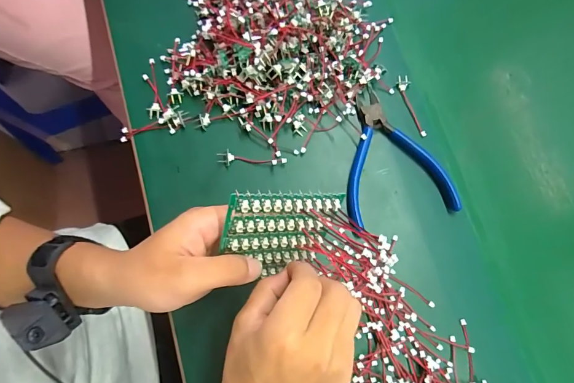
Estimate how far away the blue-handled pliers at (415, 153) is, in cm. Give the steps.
Opposite edges: (360, 99), (360, 227)
Physical size parallel to the image plane ≈ 12.6 cm
Apparent size = 227 - 99 = 128 px
Focal length ≈ 350 px
Depth = focal length * physical size / apparent size = 350 * 12.6 / 128 = 34.5 cm
